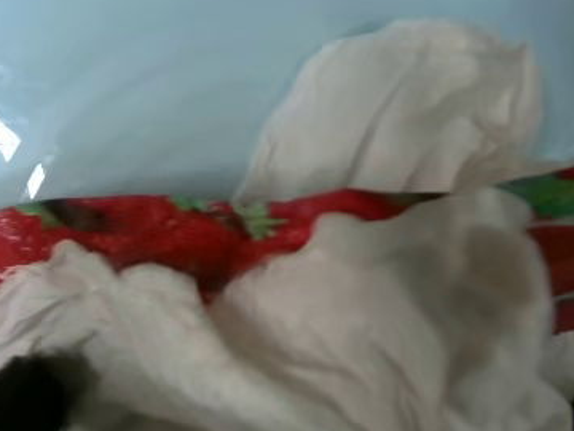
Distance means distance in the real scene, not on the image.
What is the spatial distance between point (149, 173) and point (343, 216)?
0.038m

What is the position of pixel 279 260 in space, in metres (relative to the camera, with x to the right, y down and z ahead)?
(-0.001, 0.008, 0.090)

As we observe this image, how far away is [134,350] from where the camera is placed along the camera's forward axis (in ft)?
0.284

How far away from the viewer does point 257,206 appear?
0.094 meters

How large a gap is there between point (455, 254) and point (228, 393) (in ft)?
0.144

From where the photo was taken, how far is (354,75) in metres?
0.098

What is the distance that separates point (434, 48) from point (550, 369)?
6.2 cm

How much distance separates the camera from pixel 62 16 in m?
0.094

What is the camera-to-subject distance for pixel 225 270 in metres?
0.093

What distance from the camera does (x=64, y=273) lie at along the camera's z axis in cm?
9.2

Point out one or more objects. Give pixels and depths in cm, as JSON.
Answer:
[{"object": "crumpled white napkin", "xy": [377, 310], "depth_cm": 8.3}, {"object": "plate", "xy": [185, 42], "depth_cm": 9.6}, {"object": "red wrapper", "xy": [153, 232], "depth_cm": 9.4}]

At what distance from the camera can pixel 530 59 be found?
0.327 feet

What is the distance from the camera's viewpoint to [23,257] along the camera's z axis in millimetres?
95

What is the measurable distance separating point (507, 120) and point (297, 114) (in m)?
0.041

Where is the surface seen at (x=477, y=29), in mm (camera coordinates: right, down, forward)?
(37, -37, 99)
